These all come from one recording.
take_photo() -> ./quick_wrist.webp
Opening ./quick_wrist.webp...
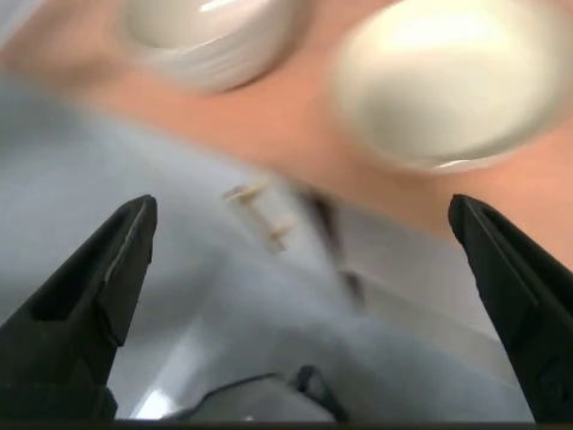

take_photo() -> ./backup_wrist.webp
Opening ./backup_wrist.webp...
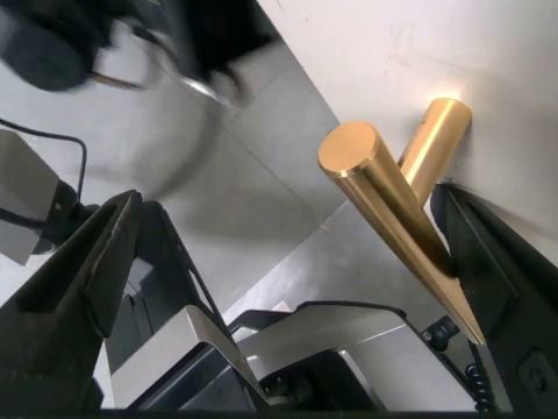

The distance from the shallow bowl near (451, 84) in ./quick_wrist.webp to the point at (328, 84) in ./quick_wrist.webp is 9.3 cm.
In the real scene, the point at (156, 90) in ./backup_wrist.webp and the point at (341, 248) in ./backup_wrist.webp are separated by 55.8 cm, point to point.
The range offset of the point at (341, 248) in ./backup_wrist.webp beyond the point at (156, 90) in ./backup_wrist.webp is 37.9 cm.
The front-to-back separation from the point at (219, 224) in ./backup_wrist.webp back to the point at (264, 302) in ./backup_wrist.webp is 19.0 cm.
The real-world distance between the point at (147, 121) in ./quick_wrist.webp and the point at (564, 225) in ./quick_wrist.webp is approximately 32.2 cm.
